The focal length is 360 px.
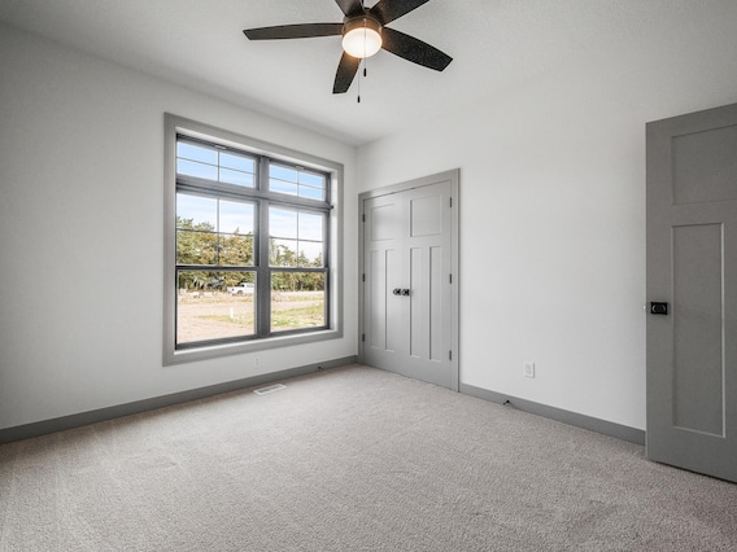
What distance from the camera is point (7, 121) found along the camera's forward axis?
8.32ft

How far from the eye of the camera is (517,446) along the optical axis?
2.55m

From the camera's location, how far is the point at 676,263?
90.2 inches

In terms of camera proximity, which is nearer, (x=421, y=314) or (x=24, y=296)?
(x=24, y=296)

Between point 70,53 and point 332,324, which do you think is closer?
point 70,53

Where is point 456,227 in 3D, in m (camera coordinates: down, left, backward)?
(-0.50, -0.90, -3.76)

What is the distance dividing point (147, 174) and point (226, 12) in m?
1.50

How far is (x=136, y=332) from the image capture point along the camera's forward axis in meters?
3.10

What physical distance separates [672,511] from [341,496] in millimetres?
1683

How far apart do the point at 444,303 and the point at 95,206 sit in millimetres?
3243

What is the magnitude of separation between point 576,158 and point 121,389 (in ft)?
13.7

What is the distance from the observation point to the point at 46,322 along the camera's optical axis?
2.67 m

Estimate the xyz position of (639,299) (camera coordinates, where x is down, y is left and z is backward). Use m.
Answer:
(0.17, -1.95, -2.63)

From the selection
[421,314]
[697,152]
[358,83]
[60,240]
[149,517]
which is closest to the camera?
[149,517]

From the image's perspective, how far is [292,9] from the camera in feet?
7.88

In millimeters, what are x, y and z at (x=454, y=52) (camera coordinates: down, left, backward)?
(-1728, -667, -2819)

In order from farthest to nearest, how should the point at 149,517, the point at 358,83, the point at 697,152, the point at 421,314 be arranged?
the point at 421,314
the point at 358,83
the point at 697,152
the point at 149,517

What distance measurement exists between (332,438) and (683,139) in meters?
3.04

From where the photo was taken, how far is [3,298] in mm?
2517

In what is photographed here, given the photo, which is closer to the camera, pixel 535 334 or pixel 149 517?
pixel 149 517

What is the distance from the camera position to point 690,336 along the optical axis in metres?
2.25

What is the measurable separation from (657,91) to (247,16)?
2.88 meters

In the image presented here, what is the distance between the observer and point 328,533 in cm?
167
